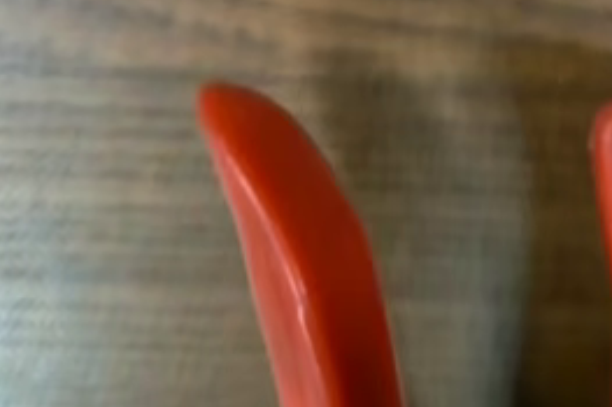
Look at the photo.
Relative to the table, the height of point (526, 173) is 0.0 cm.
